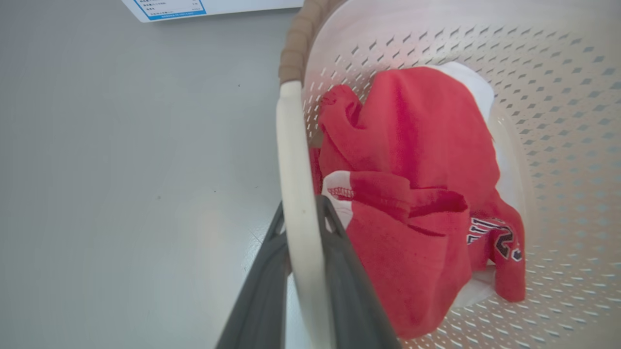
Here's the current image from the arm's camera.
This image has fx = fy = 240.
camera-to-surface at [205, 311] distance ... 0.21 metres
distance from camera to the surface at [214, 52] ... 0.24 metres
Distance (the surface at [142, 73], the surface at [214, 52]) ... 0.08 metres
camera-to-surface at [371, 70] distance ... 0.17 metres
depth reading for the surface at [69, 109] ... 0.23 metres
depth at the surface at [507, 235] ... 0.17 metres
measured depth of the surface at [142, 73] ... 0.23 metres
